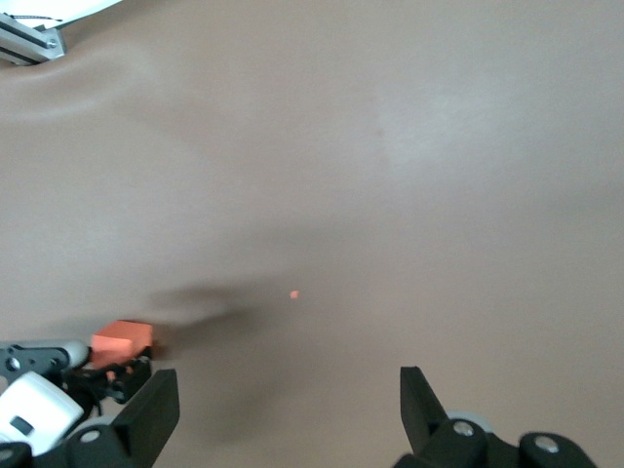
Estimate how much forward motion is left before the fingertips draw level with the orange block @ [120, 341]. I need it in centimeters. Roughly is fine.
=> Roughly 34 cm.
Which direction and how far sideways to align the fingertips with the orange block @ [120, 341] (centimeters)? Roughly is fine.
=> Something like 25 cm to the left.
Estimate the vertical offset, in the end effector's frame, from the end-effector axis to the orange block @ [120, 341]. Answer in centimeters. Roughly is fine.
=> The gripper should go 13 cm down.
